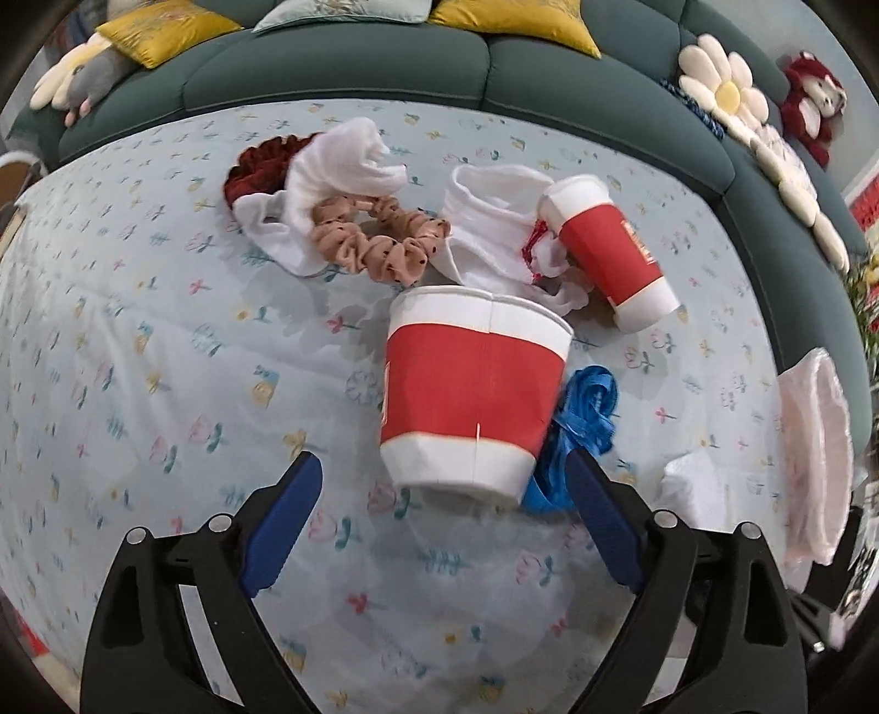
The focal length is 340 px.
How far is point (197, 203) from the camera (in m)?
0.187
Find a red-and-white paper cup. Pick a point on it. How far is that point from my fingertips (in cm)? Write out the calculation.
Where the fingertips would meet: pixel (440, 444), depth ~ 13.1 cm
Red-and-white paper cup: pixel (474, 365), depth ~ 13.0 cm
Forward = object depth - fingertip depth = 13.0 - 13.1 = -0.1 cm
Right of the fingertips ~ 1.3 cm
Down from the fingertips ~ -3.1 cm
Straight-line distance = sqrt(forward**2 + right**2 + down**2) = sqrt((-0.1)**2 + 1.3**2 + (-3.1)**2) = 3.4 cm
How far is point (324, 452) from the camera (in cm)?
14.4
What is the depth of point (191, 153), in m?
0.208
